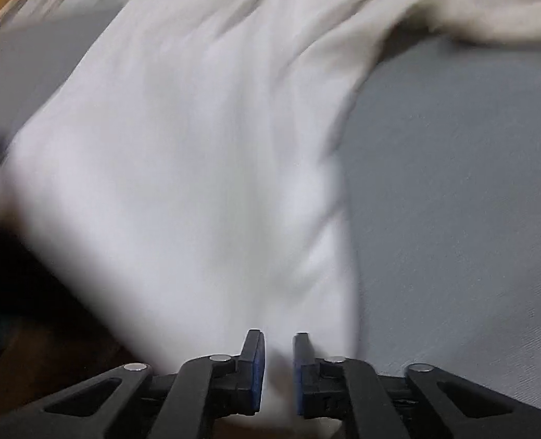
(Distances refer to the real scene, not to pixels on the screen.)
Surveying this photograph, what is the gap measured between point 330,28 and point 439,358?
0.289 meters

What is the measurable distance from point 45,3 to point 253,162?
0.930m

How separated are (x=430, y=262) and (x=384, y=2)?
0.250 metres

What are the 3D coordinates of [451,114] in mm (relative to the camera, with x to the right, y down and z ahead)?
(132, -80, 259)

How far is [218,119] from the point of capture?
325 millimetres

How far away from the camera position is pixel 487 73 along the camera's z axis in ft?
0.865

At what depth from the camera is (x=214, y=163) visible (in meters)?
0.307

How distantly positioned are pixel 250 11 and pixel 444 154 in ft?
0.869

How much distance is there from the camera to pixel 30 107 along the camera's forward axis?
50.9 cm

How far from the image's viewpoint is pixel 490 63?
0.267 m

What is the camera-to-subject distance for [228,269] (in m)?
0.262

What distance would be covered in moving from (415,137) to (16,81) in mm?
712

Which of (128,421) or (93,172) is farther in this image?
(93,172)

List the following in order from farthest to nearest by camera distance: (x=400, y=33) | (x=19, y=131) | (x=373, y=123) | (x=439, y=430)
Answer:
(x=19, y=131)
(x=400, y=33)
(x=373, y=123)
(x=439, y=430)

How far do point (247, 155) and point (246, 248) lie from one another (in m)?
0.076

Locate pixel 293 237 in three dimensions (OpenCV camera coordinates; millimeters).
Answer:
(15, 12, 254)

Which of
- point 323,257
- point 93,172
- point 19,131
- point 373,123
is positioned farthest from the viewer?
point 19,131

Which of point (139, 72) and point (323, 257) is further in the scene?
point (139, 72)

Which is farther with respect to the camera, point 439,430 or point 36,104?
point 36,104

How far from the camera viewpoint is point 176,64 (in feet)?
1.263

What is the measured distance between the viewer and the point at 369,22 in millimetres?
312

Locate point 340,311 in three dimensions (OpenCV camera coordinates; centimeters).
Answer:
(4.2, 5.5, 22.5)

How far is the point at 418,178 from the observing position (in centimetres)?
24.6
